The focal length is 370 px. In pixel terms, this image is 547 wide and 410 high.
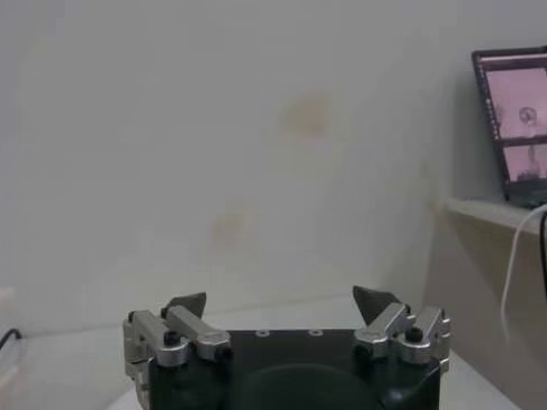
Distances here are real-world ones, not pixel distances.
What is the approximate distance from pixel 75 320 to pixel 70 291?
0.051 meters

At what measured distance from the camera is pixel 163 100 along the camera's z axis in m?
0.560

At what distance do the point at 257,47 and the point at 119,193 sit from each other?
31.4cm

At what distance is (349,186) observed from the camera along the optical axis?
2.102ft

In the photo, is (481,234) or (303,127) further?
(481,234)

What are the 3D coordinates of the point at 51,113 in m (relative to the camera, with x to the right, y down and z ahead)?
(-0.329, -0.136, 0.534)

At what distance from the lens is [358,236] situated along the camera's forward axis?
0.660 metres

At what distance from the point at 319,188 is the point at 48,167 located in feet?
1.411

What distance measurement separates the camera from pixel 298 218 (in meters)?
0.634

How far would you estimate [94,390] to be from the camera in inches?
17.18

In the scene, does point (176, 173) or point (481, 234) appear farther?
point (481, 234)

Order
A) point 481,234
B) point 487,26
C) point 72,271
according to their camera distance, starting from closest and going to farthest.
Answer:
point 72,271 < point 487,26 < point 481,234

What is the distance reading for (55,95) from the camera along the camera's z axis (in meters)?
0.530

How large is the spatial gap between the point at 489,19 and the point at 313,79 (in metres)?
0.327

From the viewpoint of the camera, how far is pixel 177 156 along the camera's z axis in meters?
0.579

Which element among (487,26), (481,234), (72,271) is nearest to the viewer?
(72,271)

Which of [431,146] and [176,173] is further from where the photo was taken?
[431,146]

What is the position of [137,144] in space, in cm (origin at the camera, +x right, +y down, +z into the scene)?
(-21.1, -9.4, 56.4)

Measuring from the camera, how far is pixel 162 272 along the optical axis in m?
0.607

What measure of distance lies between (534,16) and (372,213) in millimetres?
441

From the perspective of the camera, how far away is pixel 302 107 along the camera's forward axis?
0.601 metres

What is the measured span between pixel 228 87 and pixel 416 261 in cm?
45.7

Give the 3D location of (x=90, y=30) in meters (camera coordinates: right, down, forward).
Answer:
(-0.264, -0.252, 0.523)
